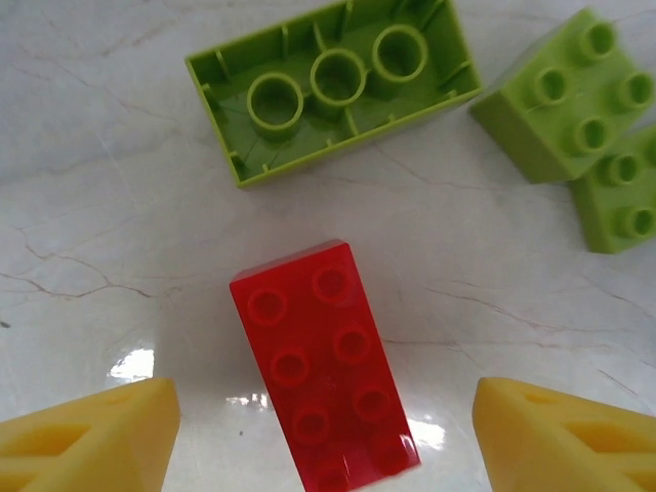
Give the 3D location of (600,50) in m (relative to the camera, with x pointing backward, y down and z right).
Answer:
(-0.102, -0.051, 0.071)

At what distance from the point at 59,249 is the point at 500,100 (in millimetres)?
126

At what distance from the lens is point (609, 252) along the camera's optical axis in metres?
0.12

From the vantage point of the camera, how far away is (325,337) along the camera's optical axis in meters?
0.10

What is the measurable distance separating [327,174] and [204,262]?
4.4 cm

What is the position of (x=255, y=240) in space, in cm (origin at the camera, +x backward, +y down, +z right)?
(-11.6, -0.2, -1.9)

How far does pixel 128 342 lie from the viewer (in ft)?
0.38

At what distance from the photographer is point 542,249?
125 mm

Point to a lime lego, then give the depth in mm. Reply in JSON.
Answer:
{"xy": [334, 88], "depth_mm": 108}

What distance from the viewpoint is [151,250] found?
0.11m

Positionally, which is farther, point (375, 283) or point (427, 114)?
point (375, 283)

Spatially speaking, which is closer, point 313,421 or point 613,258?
point 313,421

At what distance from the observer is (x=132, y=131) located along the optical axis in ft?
0.36

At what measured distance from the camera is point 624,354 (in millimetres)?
131

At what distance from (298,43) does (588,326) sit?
123mm

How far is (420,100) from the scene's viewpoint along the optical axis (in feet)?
0.36

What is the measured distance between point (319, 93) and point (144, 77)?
0.172ft

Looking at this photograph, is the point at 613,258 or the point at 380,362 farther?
the point at 613,258
